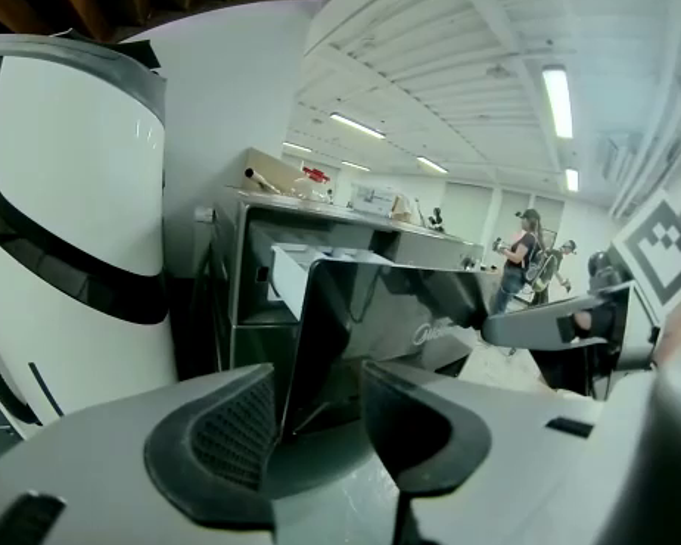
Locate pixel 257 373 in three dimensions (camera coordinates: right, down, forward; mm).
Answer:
(-35, 44, 88)

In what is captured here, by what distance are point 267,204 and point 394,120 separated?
161.27 inches

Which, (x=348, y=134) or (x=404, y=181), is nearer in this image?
(x=348, y=134)

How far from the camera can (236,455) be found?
65 millimetres

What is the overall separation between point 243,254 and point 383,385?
188 millimetres

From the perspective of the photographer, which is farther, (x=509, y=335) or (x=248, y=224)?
(x=248, y=224)

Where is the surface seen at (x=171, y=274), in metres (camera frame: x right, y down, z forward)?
(-1.183, 0.028, 1.316)

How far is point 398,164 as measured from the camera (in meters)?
5.148

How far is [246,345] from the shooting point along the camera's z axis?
0.239m

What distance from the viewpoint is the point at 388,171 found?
5.446m

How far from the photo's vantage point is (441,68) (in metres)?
1.713

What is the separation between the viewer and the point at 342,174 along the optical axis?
5.526 metres

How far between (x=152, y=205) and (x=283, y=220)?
28.6 cm

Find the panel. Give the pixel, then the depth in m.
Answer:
(336, 326), 0.114 m

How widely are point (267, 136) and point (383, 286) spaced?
1718 millimetres

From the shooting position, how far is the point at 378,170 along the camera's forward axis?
548.0 centimetres

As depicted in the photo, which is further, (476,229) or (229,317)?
(476,229)

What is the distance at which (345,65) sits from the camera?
1.965 meters
